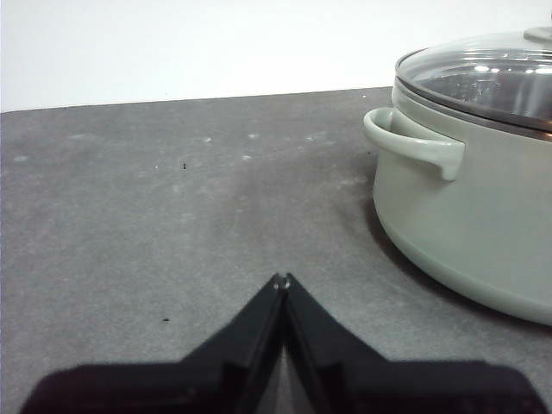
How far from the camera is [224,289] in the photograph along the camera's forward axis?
1.000 feet

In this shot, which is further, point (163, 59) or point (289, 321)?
point (163, 59)

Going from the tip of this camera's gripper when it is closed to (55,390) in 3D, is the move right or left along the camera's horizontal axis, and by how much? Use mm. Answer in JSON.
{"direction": "left", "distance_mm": 30}

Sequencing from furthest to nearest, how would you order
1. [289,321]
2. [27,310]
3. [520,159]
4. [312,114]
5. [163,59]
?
[163,59] > [312,114] > [27,310] > [520,159] > [289,321]

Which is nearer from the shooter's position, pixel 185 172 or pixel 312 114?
pixel 185 172

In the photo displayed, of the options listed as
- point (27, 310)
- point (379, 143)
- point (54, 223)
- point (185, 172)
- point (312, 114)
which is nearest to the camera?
point (379, 143)

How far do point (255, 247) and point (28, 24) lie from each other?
59.2cm

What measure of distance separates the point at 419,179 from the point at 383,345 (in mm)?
111

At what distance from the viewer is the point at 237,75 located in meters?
0.73

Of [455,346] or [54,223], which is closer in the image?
[455,346]

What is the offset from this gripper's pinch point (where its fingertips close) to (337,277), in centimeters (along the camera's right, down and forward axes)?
(4.4, 2.9, 18.1)

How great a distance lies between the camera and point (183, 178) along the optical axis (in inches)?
18.30

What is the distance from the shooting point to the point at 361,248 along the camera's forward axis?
0.34 metres

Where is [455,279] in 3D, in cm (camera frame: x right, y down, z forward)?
(11.6, 4.8, 26.4)

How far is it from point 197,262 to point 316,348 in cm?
26.2

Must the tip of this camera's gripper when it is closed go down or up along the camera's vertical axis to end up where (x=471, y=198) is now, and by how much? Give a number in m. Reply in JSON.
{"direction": "up", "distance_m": 0.032}

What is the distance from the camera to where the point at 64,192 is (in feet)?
1.44

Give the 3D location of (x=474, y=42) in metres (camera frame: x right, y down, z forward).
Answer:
(0.179, -0.154, 0.367)

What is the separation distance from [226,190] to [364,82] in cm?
47.2

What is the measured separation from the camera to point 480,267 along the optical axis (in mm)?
245

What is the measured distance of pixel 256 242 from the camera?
354 millimetres

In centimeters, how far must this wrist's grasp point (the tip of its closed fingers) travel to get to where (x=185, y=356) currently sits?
14.8

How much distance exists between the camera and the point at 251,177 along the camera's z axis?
18.26 inches

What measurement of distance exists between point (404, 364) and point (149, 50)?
29.18 inches

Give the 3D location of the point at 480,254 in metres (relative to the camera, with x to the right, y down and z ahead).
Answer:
(0.122, 0.029, 0.242)

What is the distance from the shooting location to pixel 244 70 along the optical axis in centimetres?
73.1

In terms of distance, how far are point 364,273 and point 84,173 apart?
0.36 metres
